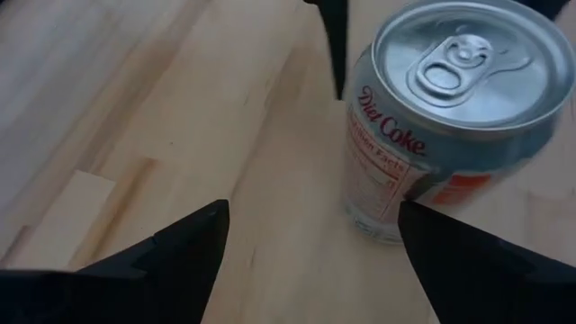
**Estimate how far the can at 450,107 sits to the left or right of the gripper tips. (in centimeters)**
right by 3.9 centimeters

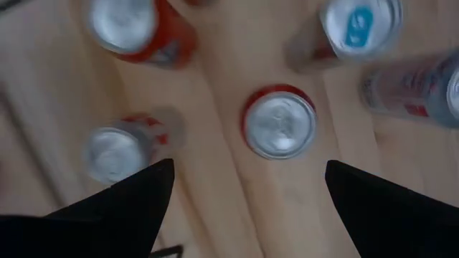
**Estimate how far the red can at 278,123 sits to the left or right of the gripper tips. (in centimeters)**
right by 2.6 centimeters

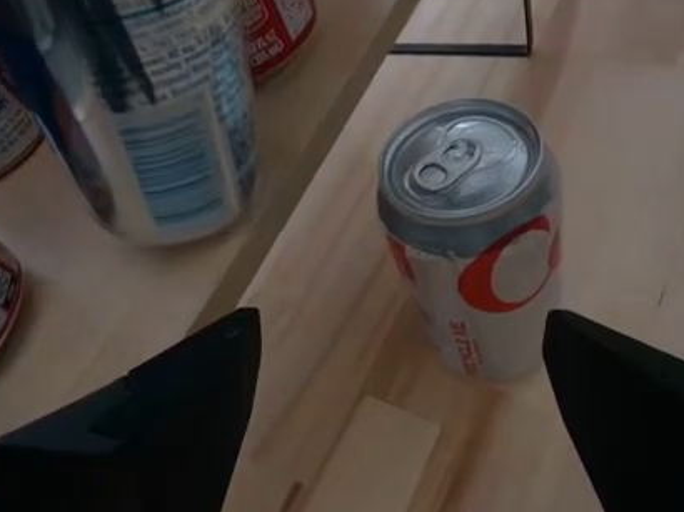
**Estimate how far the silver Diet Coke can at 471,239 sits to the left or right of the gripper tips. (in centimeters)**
right by 2.5 centimeters

